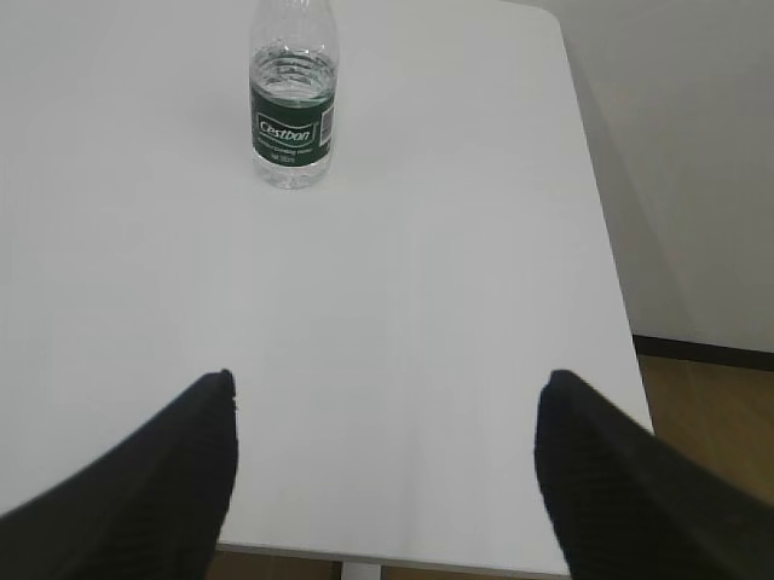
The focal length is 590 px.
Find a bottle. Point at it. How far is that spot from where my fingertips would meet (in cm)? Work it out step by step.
Where the fingertips would meet: pixel (384, 393), depth: about 12.1 cm
Bottle: pixel (292, 99), depth: about 39.9 cm
Forward = object depth - fingertip depth = 39.9 - 12.1 = 27.8 cm
Right of the fingertips: about -6.4 cm
Down from the fingertips: about -13.9 cm
Straight-line distance = sqrt(forward^2 + right^2 + down^2) = sqrt(27.8^2 + (-6.4)^2 + (-13.9)^2) = 31.7 cm
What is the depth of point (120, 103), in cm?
48.4
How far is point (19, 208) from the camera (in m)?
0.409
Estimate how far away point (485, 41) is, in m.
0.633
